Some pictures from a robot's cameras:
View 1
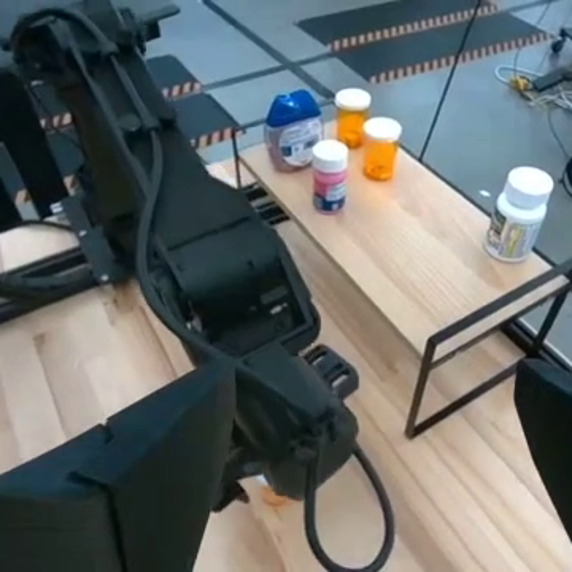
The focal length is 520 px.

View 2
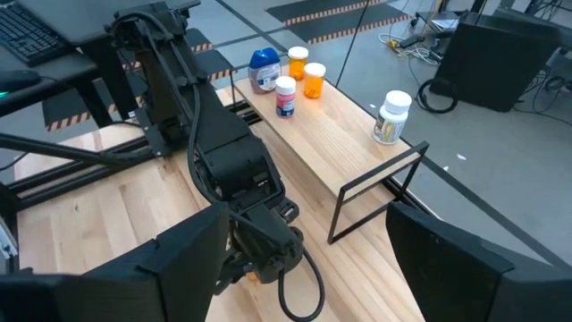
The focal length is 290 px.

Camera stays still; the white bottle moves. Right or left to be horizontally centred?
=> left
